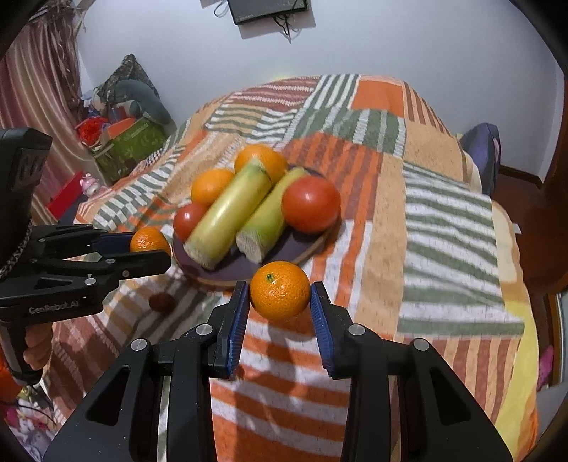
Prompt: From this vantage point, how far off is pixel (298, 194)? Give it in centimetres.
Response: 17.6 centimeters

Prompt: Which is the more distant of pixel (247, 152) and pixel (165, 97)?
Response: pixel (165, 97)

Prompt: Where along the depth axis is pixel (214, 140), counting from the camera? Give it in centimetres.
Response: 40.0 centimeters

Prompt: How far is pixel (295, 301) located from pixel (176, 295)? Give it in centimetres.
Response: 15.1 centimeters

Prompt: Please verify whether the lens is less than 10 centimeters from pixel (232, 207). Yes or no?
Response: no

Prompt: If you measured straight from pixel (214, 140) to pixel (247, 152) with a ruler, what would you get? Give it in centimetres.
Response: 20.3 centimeters

